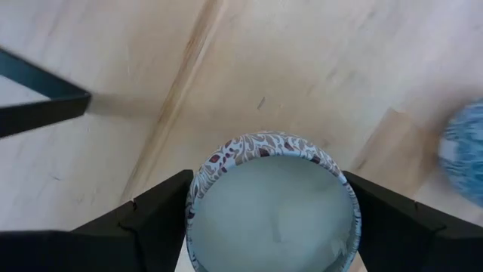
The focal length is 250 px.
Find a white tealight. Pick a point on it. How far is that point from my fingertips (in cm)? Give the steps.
Where the fingertips would meet: at (266, 180), depth: about 11.0 cm
White tealight: at (272, 221), depth: about 7.9 cm
Ahead = object depth - fingertip depth = 7.9 - 11.0 = -3.1 cm
Right of the fingertips: about -0.1 cm
Down from the fingertips: about 0.8 cm
Straight-line distance = sqrt(ahead^2 + right^2 + down^2) = sqrt((-3.1)^2 + (-0.1)^2 + 0.8^2) = 3.2 cm
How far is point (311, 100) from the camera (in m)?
0.125
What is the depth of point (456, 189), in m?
0.120
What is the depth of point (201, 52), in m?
0.116
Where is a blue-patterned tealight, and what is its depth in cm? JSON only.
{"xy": [462, 139], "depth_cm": 11.0}
